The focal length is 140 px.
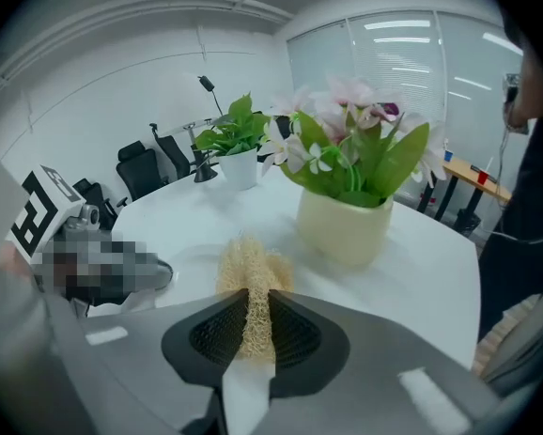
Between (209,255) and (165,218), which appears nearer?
(209,255)

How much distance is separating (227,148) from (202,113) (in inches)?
7.54

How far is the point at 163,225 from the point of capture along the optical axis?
27.6 cm

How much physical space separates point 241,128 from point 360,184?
279 mm

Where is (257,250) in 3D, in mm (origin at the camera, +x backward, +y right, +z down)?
(-112, -11, 27)

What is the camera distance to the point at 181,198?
384 mm

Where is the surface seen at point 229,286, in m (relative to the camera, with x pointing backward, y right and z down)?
(-0.118, -0.038, 0.062)

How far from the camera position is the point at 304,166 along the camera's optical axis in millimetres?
155

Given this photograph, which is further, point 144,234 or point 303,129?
point 144,234

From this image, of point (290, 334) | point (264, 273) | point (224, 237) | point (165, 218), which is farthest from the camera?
point (165, 218)

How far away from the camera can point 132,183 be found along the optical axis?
3.802 feet

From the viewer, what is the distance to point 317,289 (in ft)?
0.463

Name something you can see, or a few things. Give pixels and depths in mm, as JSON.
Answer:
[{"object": "sponge", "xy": [250, 267], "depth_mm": 105}]

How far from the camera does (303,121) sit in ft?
0.358

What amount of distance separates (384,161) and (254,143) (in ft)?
0.911

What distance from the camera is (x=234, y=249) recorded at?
124 millimetres

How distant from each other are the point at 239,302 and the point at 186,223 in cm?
25.3

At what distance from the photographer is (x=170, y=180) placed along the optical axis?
152.4cm
